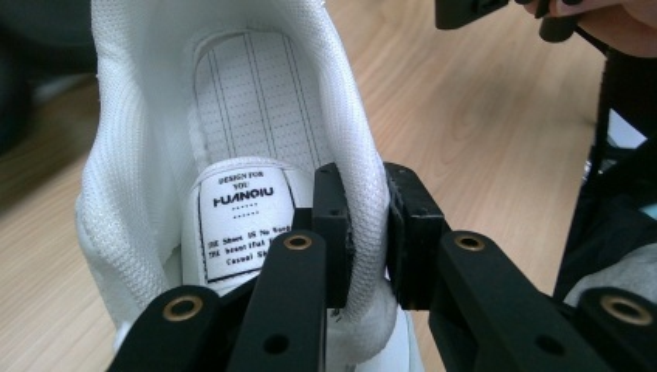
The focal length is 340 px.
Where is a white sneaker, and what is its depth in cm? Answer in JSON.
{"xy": [231, 106], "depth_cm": 15.5}
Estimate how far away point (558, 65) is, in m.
0.379
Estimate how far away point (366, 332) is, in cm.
8.7
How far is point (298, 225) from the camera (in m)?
0.087
